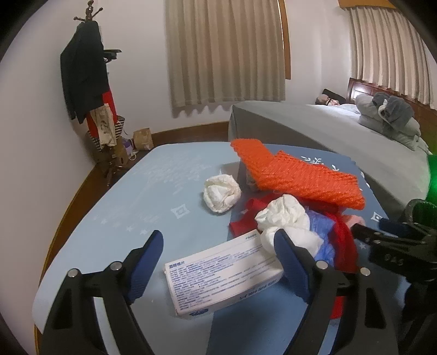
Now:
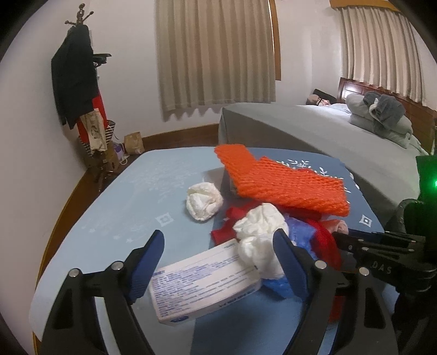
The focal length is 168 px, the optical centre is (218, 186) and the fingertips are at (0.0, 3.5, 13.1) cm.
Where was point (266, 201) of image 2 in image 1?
[286, 193]
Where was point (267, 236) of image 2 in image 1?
[290, 226]
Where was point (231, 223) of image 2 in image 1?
[252, 214]
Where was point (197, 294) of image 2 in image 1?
[219, 286]
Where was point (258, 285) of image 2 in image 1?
[279, 276]
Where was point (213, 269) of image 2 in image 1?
[235, 260]
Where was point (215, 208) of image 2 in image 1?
[234, 200]
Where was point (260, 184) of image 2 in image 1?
[280, 176]
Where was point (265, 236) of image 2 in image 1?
[288, 225]
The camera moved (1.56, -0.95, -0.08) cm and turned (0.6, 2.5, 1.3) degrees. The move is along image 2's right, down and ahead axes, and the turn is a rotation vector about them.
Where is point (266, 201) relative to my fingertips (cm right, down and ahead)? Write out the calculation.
Same point in image 1: (286, 193)
Lens distortion: too large to triangulate
Depth by eye ≈ 18.7 cm
Right of the camera ≈ 5.5 cm
Down from the camera ≈ 1.8 cm
Offset = (right, down, depth) - fingertips = (5.5, 1.8, 18.7) - (0.0, 3.5, 13.1) = (5.5, -1.7, 5.6) cm
Between the fingers? no
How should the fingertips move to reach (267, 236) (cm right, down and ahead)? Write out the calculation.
Same point in image 1: (290, 226)
Lens distortion: too large to triangulate
Depth by eye ≈ 13.1 cm
Right of the camera ≈ 4.1 cm
Down from the camera ≈ 4.2 cm
Offset = (right, down, depth) - fingertips = (4.1, 4.2, 13.1) - (0.0, 3.5, 13.1) = (4.1, 0.7, 0.0) cm
Between the fingers? maybe
